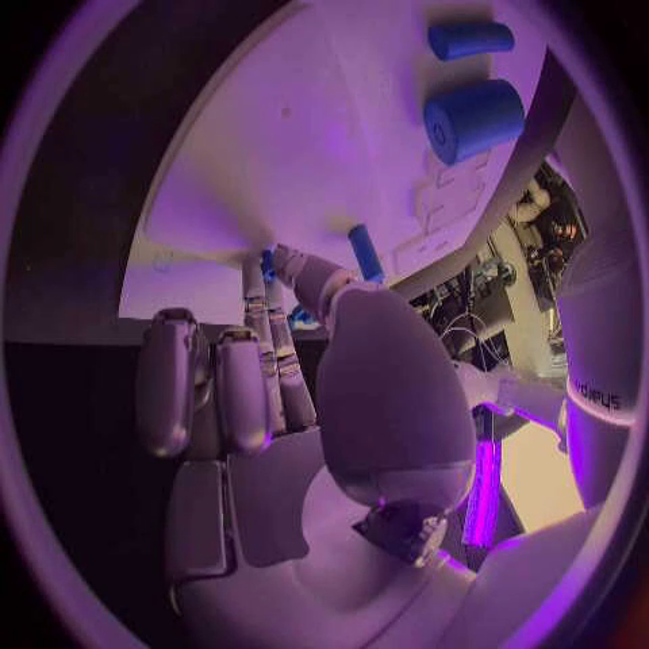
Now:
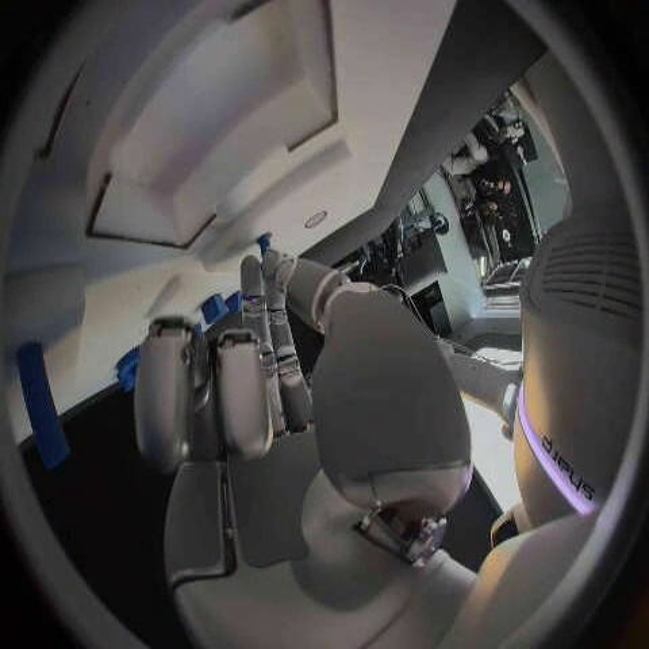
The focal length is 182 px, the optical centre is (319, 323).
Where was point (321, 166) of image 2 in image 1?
[454, 221]
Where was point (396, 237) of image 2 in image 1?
[470, 281]
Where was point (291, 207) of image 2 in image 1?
[437, 237]
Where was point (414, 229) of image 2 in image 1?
[483, 276]
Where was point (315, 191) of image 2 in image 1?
[447, 231]
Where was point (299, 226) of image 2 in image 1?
[431, 250]
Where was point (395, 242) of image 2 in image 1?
[469, 285]
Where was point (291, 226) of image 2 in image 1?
[430, 248]
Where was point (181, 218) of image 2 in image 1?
[433, 226]
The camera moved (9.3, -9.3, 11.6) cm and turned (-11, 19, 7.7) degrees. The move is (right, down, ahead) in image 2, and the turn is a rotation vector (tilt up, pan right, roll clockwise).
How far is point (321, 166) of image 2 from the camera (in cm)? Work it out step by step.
Same point in image 1: (454, 221)
Lens distortion: too large to triangulate
Estimated depth ≈ 9.0 cm
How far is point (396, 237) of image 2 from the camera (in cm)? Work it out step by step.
Same point in image 1: (470, 281)
Lens distortion: too large to triangulate
Estimated depth ≈ 62.6 cm
